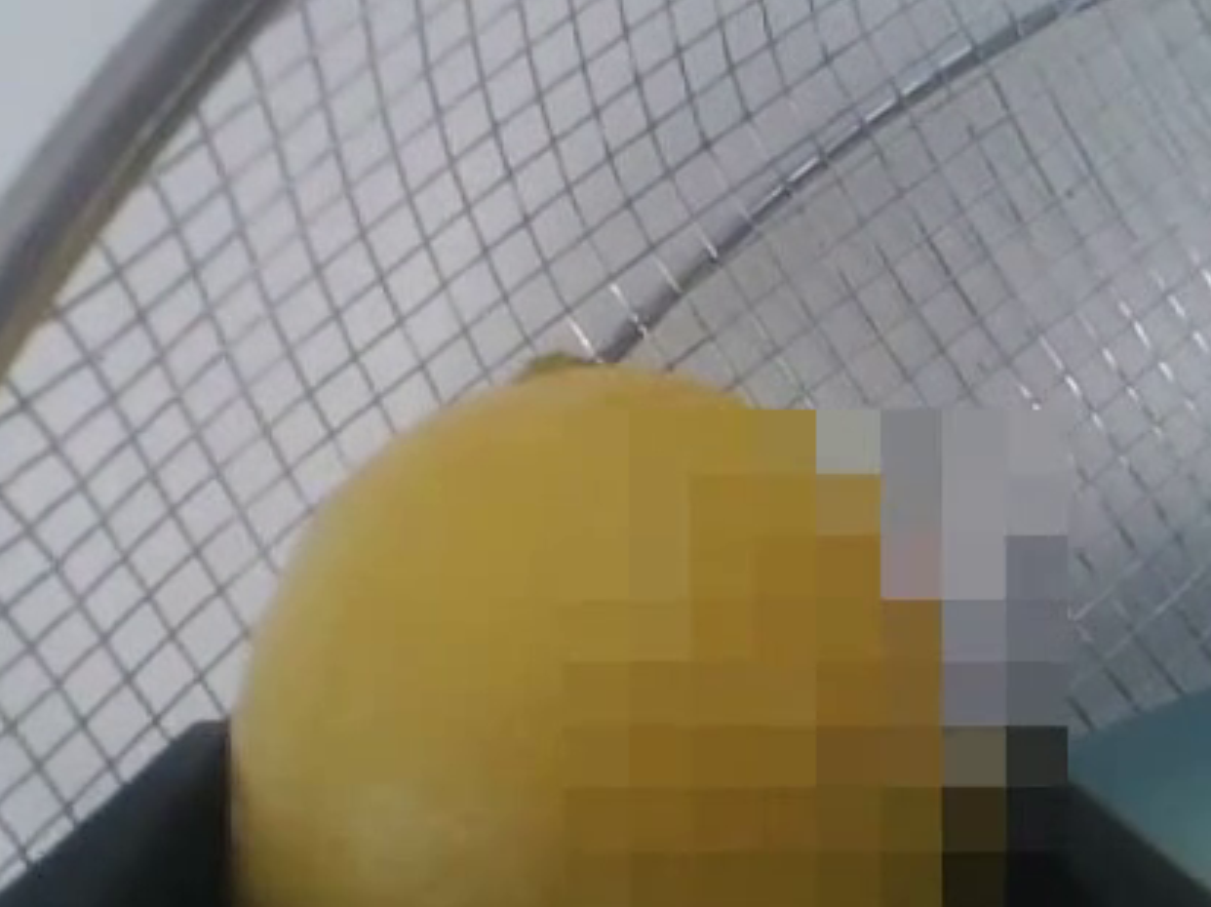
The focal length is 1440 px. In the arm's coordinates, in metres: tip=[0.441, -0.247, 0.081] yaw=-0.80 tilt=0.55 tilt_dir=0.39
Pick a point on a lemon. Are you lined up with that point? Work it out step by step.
Lemon: pixel (554, 770)
Spot straight below the gripper: (596, 822)
Offset right in the image ≈ -0.010 m
Offset up in the image ≈ 0.007 m
Image right, in the arm's axes = (cos(yaw), sin(yaw)) = (cos(-0.80), sin(-0.80)) = (0.697, -0.717)
Image up, in the arm's axes = (-sin(yaw), cos(yaw)) = (0.717, 0.697)
Move = offset right * image right + offset up * image up = -0.010 * (0.697, -0.717) + 0.007 * (0.717, 0.697) = (-0.002, 0.012) m
New position = tip + move = (0.441, -0.247) + (-0.002, 0.012) = (0.439, -0.235) m
Distance to move = sqrt((-0.002)^2 + 0.012^2) = 0.012 m
Lined up (within 0.02 m)? 0.012 < 0.02, so yes
